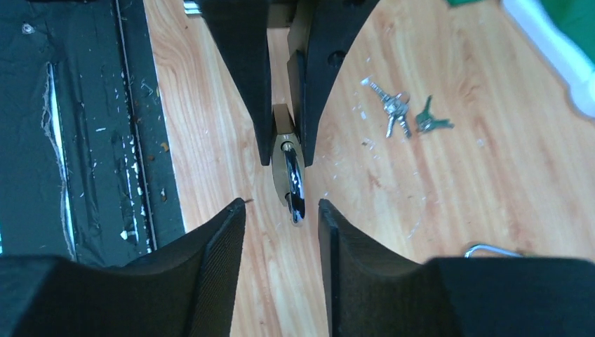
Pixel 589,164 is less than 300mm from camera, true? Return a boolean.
False
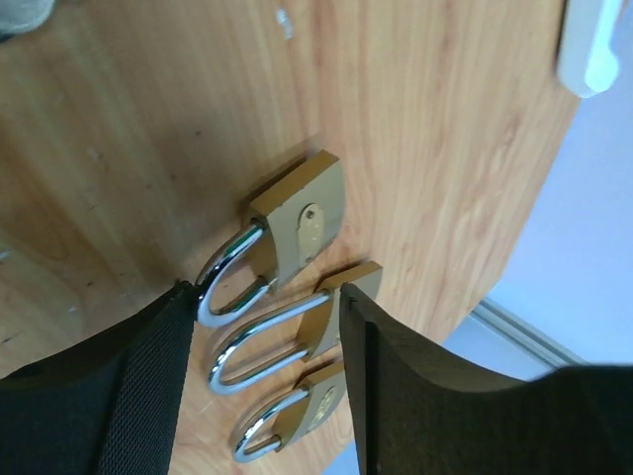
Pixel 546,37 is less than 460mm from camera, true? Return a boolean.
True
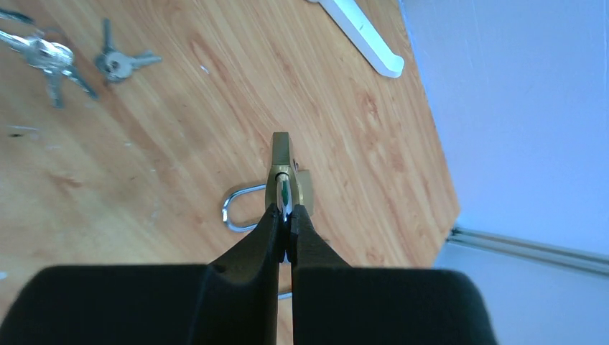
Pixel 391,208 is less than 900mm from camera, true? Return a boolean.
True
